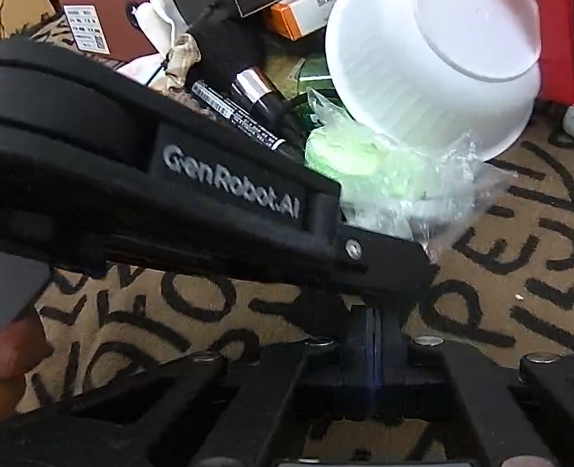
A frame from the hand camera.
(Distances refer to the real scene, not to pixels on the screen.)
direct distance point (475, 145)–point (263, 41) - 14 cm
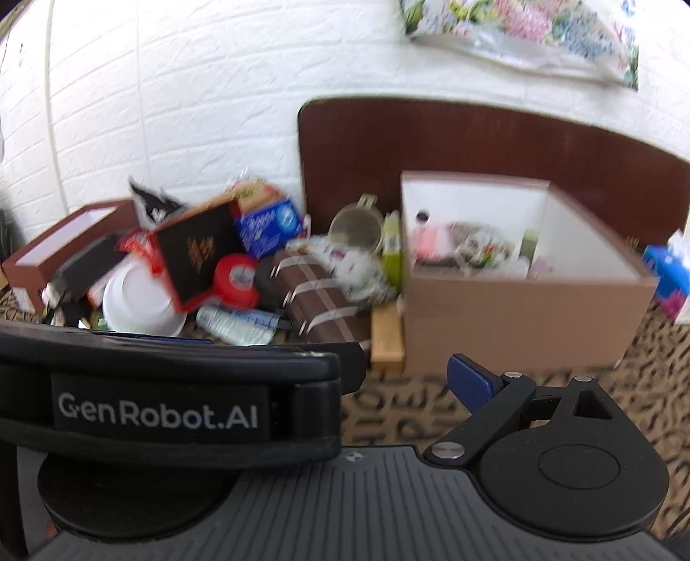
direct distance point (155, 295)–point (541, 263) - 53 cm
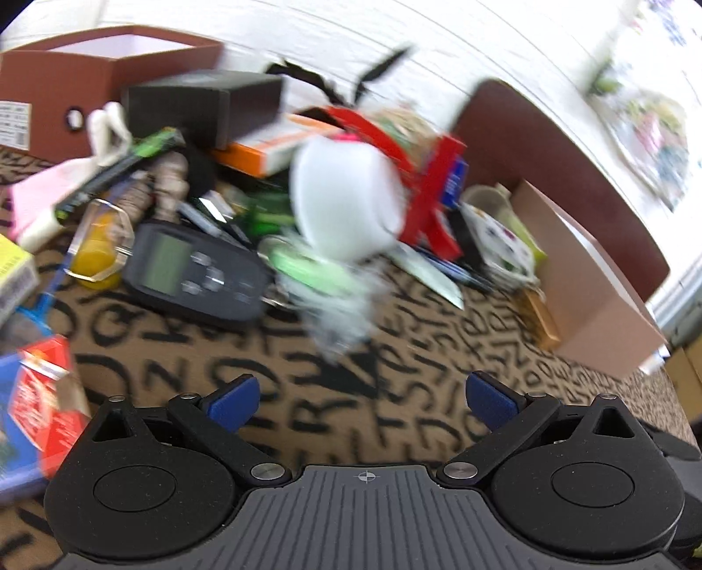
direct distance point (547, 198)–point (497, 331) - 35 cm
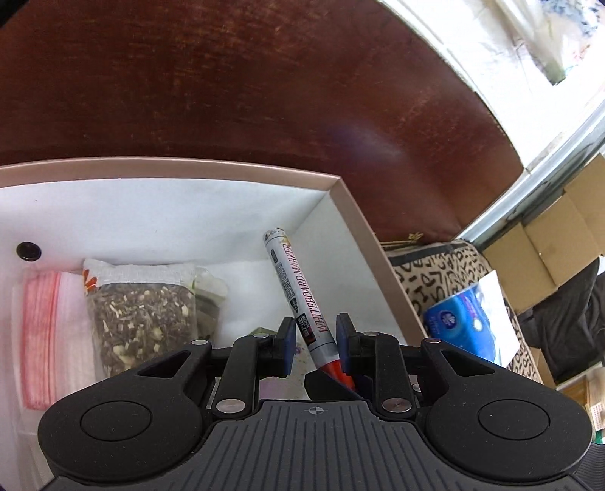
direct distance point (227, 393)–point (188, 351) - 3 cm
